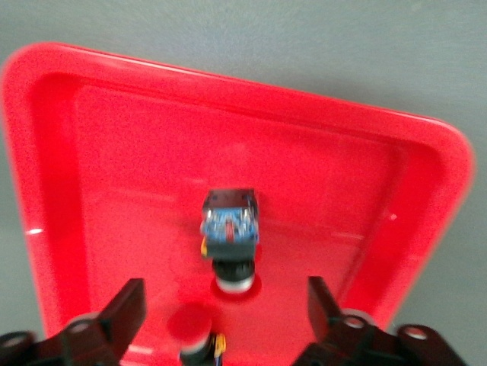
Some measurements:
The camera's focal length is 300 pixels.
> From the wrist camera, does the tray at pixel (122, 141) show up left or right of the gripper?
Left.
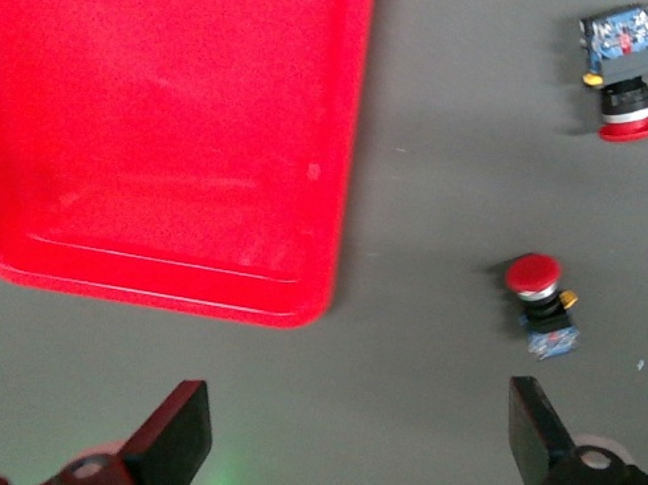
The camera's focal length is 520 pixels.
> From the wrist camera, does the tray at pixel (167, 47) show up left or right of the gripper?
Left.
